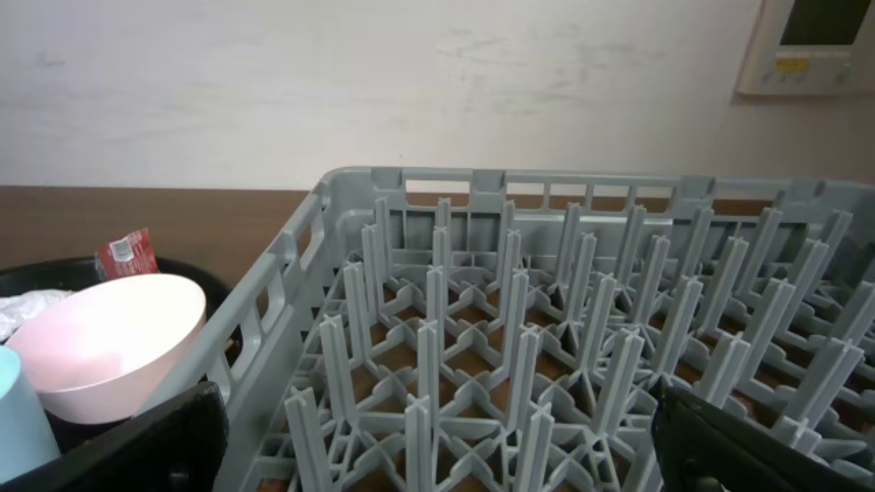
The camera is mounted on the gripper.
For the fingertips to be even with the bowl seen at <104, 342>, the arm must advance 20.4 cm.
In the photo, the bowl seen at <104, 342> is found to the left of the gripper.
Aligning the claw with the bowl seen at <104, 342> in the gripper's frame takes 25.5 cm left and 13.9 cm down.
